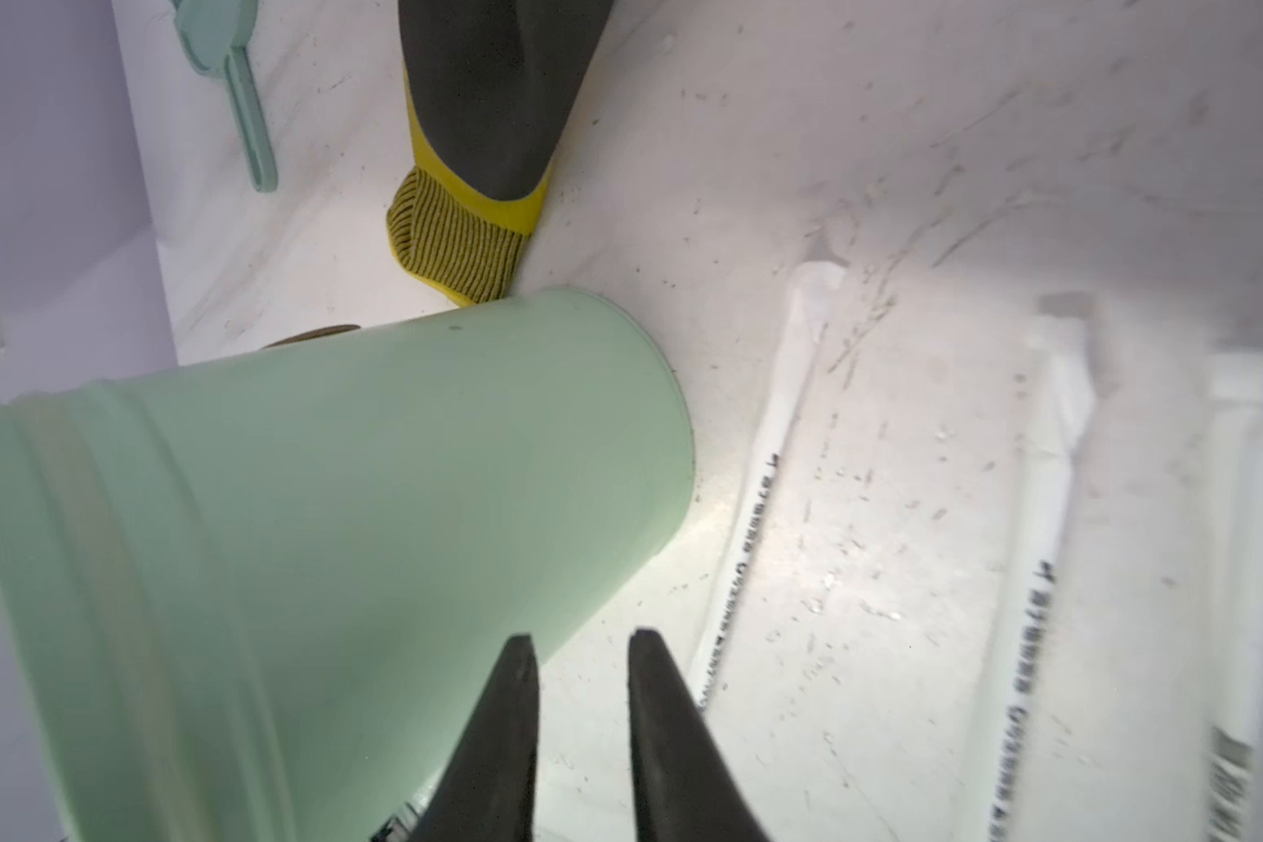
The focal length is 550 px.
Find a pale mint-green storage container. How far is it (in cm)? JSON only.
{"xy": [279, 533], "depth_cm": 9.4}
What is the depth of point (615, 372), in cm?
16.9
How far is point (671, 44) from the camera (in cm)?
16.2
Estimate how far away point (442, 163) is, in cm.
21.8
